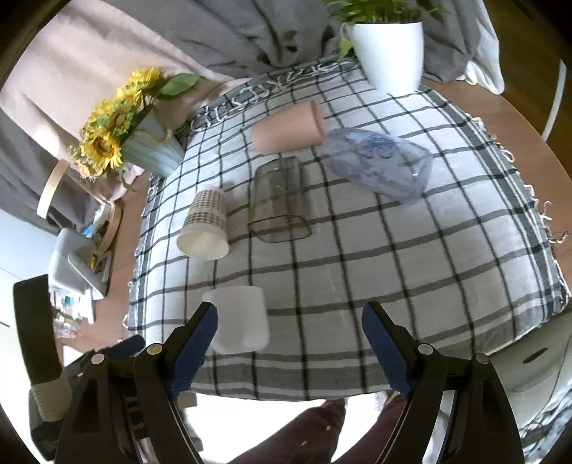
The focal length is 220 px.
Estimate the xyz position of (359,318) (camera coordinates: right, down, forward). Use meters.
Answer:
(0.070, 0.073, 0.205)

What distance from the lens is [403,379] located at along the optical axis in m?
0.061

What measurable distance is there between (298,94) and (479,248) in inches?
17.62

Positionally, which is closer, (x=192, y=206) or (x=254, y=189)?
(x=254, y=189)

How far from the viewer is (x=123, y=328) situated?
1.155 feet

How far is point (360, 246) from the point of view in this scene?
0.234m

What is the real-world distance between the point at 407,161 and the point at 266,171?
16.2cm

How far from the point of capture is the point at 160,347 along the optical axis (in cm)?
6.9

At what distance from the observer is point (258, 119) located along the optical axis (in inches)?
16.36

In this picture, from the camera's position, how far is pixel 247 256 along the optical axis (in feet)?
0.940

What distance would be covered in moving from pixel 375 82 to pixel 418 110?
10.9cm

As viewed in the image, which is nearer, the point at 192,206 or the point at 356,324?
the point at 356,324

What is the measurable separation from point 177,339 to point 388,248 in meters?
0.213

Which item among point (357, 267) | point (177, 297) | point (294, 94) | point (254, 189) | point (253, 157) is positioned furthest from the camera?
point (294, 94)

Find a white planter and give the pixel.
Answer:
[390,50]

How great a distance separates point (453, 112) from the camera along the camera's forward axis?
0.781 ft

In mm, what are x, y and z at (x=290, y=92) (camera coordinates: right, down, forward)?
(2, -351, 416)

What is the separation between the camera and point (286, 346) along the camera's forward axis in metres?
0.221
